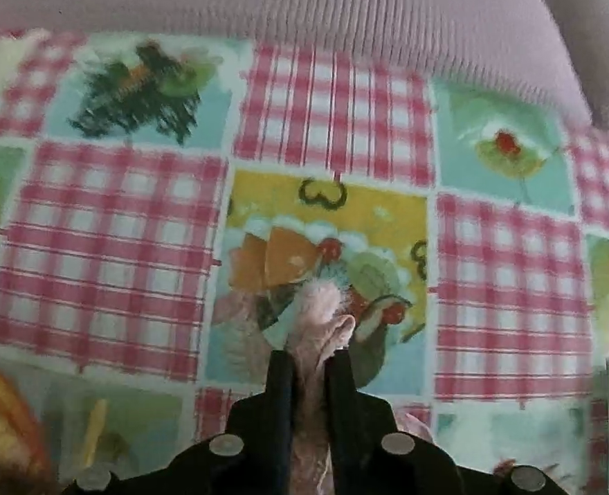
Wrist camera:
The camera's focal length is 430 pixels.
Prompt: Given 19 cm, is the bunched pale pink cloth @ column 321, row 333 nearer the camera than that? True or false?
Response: true

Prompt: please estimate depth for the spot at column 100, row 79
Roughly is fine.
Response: around 23 cm

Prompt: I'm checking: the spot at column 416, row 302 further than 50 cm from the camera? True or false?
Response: false

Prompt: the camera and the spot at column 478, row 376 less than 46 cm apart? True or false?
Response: true

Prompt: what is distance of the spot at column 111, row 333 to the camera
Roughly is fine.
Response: around 19 cm

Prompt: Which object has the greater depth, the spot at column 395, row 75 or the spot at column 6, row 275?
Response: the spot at column 395, row 75

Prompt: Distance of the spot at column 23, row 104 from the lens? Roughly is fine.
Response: around 22 cm

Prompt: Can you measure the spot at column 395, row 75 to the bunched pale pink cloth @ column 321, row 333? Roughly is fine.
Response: around 20 cm

